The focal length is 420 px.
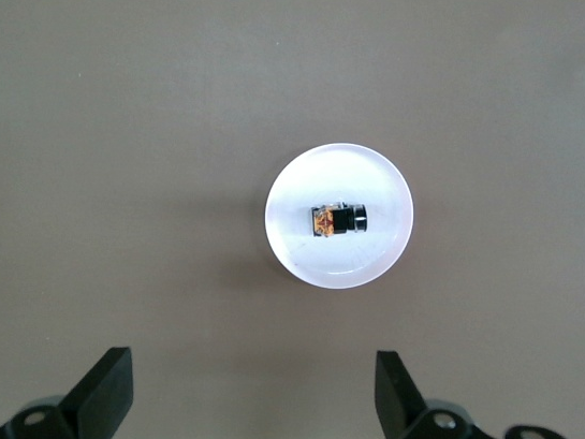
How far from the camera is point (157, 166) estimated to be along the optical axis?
512 mm

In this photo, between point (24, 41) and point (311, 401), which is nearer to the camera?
point (24, 41)

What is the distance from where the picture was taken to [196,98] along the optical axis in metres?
0.496

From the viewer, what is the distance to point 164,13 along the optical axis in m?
0.474

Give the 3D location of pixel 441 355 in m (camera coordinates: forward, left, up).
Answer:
(0.581, -0.206, -0.189)

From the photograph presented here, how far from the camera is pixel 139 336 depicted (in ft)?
1.833

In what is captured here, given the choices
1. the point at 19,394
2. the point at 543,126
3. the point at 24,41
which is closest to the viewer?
the point at 24,41

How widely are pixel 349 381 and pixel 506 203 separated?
31.9 centimetres

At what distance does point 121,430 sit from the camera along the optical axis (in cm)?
58.8

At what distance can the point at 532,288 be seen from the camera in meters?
0.565

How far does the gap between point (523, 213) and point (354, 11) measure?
0.333m

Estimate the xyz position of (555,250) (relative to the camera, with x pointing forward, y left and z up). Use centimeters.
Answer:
(55.5, -34.9, -4.1)

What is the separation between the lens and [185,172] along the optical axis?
0.514m

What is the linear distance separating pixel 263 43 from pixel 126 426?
55.1cm

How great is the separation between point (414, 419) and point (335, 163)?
16.47 inches

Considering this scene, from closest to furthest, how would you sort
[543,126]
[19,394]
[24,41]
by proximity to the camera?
[24,41] → [543,126] → [19,394]

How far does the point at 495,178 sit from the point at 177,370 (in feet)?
1.617

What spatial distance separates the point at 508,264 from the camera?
21.91 inches

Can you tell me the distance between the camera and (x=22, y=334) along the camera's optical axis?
1.811ft

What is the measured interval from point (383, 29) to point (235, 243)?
0.317 meters

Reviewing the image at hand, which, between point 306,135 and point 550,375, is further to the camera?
point 550,375

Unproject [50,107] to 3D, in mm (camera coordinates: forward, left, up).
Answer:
(492, 293, 136)

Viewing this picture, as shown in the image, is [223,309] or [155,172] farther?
[223,309]
